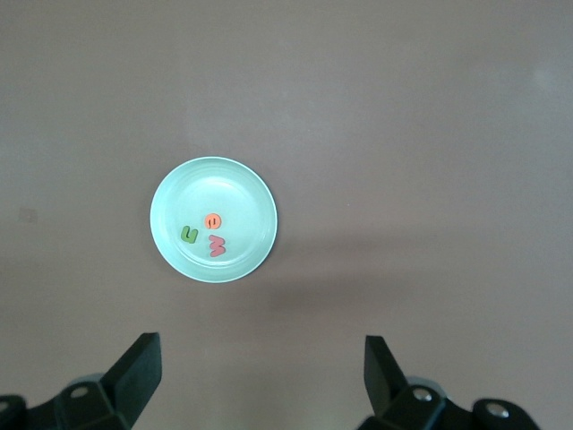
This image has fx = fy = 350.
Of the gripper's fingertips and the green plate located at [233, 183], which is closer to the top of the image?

the green plate located at [233, 183]

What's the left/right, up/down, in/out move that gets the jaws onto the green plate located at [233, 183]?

left by 0.074 m; up by 0.067 m; forward by 0.398 m

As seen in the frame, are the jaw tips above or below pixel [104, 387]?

above

